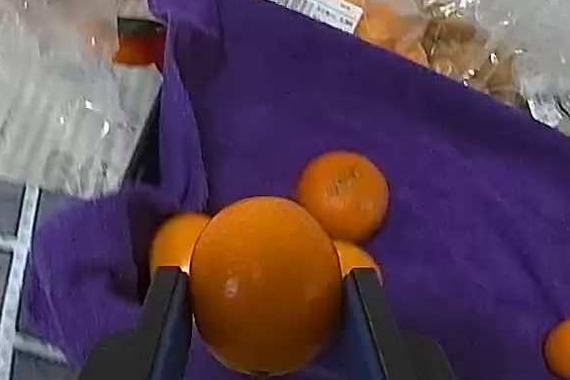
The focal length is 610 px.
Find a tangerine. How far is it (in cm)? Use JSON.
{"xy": [265, 266], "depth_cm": 11.1}
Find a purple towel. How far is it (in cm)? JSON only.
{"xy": [502, 209], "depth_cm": 33.0}
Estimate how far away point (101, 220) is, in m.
0.179
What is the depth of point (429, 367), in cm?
8.6
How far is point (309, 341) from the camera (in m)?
0.112
